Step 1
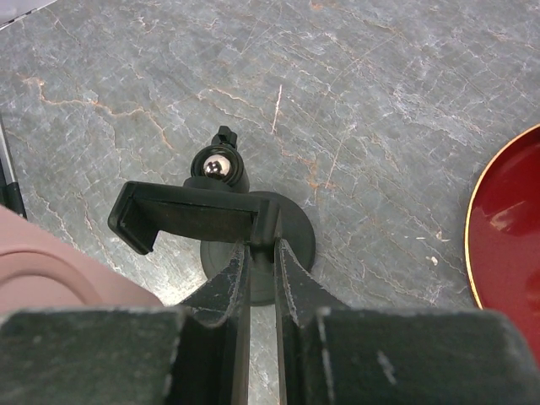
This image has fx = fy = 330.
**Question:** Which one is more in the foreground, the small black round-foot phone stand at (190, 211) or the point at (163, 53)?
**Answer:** the small black round-foot phone stand at (190, 211)

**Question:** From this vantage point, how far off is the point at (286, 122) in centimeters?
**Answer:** 37.5 cm

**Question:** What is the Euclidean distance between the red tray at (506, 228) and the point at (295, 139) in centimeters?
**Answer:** 22.2 cm

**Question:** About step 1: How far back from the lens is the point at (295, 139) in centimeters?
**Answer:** 36.6 cm

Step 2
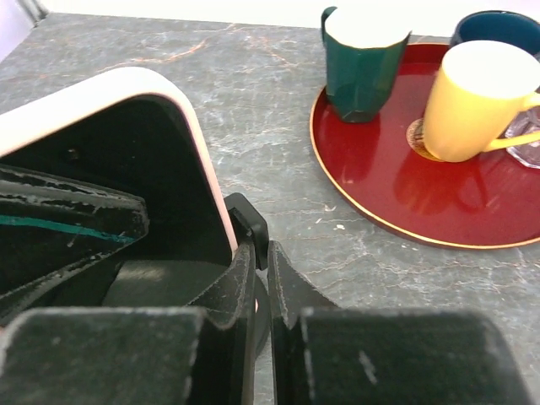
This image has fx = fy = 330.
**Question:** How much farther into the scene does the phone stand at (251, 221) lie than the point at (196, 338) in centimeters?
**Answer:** 10.6 cm

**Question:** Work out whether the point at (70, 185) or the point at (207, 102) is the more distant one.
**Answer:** the point at (207, 102)

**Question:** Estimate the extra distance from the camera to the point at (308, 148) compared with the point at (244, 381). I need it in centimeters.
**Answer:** 33.6 cm

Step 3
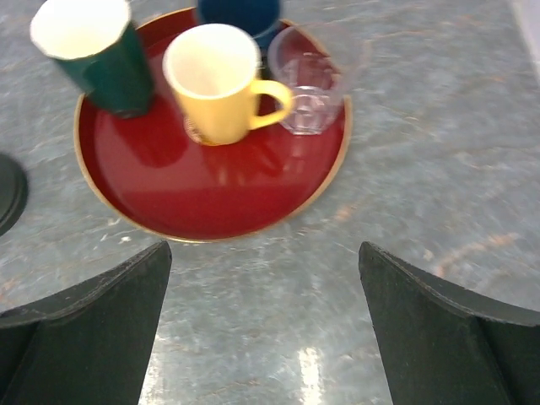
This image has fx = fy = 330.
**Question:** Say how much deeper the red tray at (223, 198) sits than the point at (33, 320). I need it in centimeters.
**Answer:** 28.7 cm

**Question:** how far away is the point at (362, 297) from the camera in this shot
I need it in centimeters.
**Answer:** 32.5 cm

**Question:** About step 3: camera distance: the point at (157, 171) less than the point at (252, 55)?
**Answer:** nope

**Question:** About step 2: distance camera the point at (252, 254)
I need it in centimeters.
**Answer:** 12.6 cm

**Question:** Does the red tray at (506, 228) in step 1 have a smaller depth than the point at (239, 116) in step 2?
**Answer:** yep

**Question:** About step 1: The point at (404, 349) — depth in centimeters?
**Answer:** 3.2 cm

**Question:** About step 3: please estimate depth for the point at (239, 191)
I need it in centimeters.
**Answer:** 35.7 cm

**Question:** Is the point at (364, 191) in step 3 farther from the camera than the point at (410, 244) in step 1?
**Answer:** yep

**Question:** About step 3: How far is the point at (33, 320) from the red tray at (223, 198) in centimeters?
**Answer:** 28.9 cm

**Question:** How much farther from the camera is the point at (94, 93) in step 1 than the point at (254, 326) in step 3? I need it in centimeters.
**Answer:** 11.2 cm

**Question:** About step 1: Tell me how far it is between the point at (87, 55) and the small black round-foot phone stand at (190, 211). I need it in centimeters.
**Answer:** 41.8 cm

